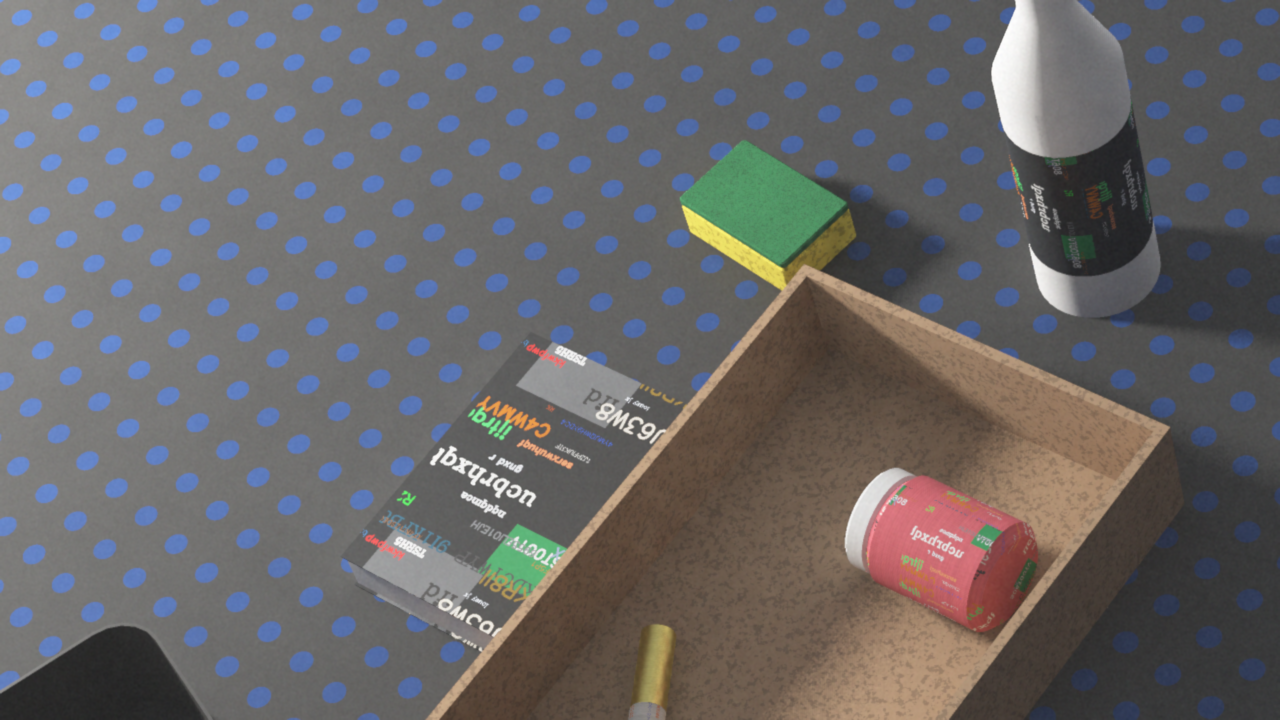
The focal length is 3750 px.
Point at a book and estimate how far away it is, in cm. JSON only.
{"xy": [508, 489], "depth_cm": 225.5}
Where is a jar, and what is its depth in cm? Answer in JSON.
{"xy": [942, 548], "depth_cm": 211.2}
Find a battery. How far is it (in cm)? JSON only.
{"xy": [653, 673], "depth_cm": 215.8}
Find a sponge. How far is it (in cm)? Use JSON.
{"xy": [767, 215], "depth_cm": 233.9}
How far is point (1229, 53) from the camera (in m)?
2.382
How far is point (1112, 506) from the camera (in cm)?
209.8
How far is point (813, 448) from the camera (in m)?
2.258
